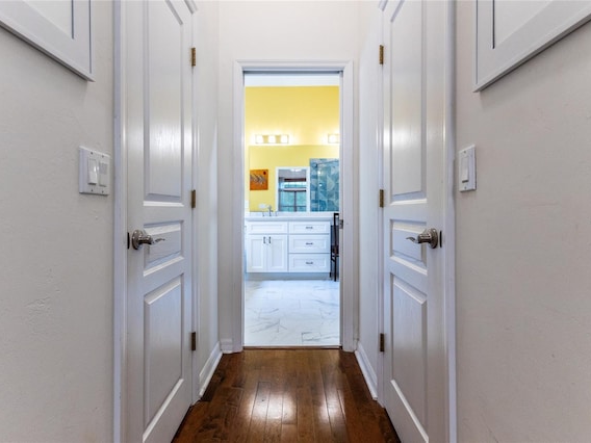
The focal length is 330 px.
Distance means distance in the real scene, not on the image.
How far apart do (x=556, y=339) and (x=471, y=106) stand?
60cm

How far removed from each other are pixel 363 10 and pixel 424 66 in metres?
1.30

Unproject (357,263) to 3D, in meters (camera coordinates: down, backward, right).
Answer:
(0.30, -2.36, 0.44)

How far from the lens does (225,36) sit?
2338mm

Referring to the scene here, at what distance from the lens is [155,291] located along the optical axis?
1.28 metres

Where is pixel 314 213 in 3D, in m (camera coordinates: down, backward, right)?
(-0.12, -5.09, 0.30)

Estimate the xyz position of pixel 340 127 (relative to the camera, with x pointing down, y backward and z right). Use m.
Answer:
(-0.68, -2.40, 0.33)

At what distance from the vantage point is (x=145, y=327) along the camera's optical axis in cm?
118

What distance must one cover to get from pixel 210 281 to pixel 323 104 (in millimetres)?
3875

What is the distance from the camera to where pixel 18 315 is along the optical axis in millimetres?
647

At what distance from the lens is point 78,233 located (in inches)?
33.0

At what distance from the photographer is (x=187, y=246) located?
1.61m

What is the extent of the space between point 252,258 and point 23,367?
4171 mm

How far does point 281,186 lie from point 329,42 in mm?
3024

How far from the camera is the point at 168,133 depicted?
4.56ft

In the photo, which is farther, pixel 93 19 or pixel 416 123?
pixel 416 123

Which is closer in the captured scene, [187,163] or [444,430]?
[444,430]

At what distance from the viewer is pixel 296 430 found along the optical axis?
1.50 metres

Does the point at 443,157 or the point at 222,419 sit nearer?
the point at 443,157

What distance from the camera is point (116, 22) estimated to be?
3.24 ft

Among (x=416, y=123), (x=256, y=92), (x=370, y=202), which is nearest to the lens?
(x=416, y=123)

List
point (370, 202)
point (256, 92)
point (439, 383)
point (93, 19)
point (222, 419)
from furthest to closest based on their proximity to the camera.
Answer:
1. point (256, 92)
2. point (370, 202)
3. point (222, 419)
4. point (439, 383)
5. point (93, 19)

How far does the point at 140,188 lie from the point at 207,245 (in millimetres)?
915
